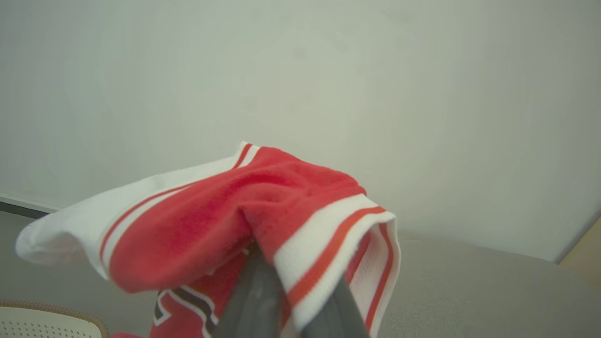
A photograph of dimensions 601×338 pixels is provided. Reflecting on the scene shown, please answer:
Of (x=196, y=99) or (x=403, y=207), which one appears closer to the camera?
(x=196, y=99)

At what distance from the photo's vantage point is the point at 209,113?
23.51 inches

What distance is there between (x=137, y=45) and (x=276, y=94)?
0.351 meters

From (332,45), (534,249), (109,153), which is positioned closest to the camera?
(332,45)

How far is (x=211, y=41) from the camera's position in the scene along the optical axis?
52.8 cm

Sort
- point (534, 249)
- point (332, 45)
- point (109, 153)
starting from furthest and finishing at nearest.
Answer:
point (534, 249)
point (109, 153)
point (332, 45)

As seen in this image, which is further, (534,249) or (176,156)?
(534,249)

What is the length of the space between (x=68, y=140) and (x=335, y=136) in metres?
0.756

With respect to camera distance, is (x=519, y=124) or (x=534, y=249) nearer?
(x=519, y=124)

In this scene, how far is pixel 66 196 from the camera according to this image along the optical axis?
2.252ft

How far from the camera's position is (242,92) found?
57.6cm

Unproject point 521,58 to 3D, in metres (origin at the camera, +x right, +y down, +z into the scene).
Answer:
(0.553, -0.324, 0.535)

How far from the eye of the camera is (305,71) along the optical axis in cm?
55.8

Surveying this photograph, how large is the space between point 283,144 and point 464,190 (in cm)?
57.5

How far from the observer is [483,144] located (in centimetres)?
63.5

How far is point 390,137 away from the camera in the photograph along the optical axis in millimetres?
628

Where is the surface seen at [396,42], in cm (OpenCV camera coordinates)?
(22.8, -34.6, 53.1)

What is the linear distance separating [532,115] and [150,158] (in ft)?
3.545

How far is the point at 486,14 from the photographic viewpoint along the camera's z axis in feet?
1.636

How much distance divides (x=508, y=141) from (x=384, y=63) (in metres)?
0.433

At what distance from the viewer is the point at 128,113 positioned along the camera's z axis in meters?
0.591

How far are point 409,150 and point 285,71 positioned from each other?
40.2 centimetres

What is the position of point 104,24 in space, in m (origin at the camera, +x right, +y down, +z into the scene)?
(-0.467, -0.387, 0.505)
